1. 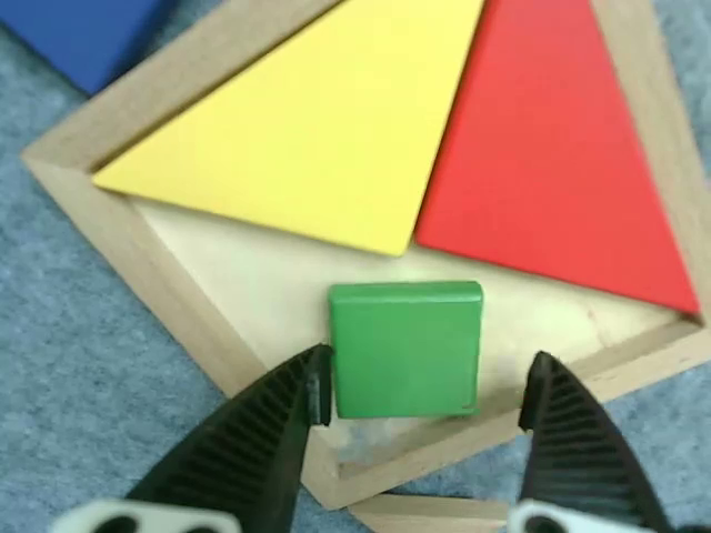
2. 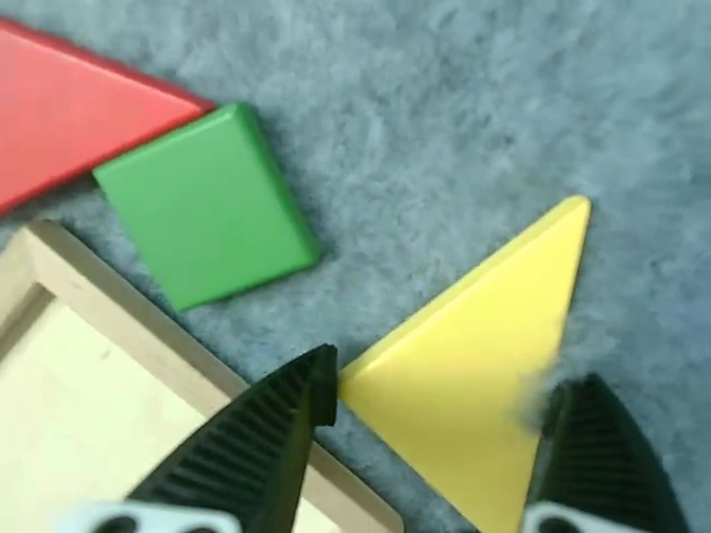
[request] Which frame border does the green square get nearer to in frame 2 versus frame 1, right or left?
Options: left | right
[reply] left
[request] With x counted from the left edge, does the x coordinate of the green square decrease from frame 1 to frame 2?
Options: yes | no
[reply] yes
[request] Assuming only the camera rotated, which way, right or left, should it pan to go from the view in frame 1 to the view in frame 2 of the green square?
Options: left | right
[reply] right
